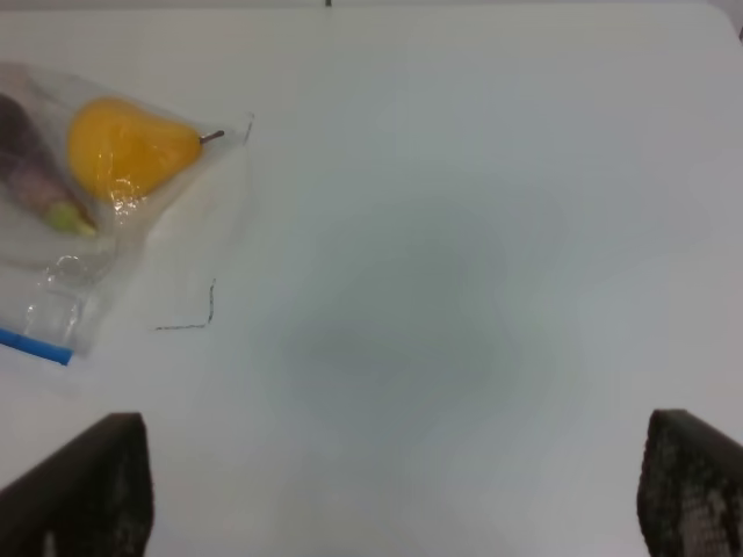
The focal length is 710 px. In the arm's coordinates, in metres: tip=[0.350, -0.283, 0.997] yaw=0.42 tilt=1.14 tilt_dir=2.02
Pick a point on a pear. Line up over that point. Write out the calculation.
Pear: at (122, 149)
Going straight down, the gripper lands: below the picture
Error right in the picture ≈ -0.179 m
Error up in the picture ≈ 0.350 m
Picture right, in the arm's axes = (cos(yaw), sin(yaw)) = (cos(0.42), sin(0.42)) = (0.913, 0.408)
Picture up, in the arm's axes = (-sin(yaw), cos(yaw)) = (-0.408, 0.913)
Move = error right * picture right + error up * picture up = -0.179 * (0.913, 0.408) + 0.350 * (-0.408, 0.913) = (-0.306, 0.247) m
New position = tip + move = (0.350, -0.283) + (-0.306, 0.247) = (0.044, -0.036) m
Length of the move = sqrt((-0.306)^2 + 0.247^2) = 0.393 m
Already lined up (within 0.02 m)? 0.393 >= 0.02, so no
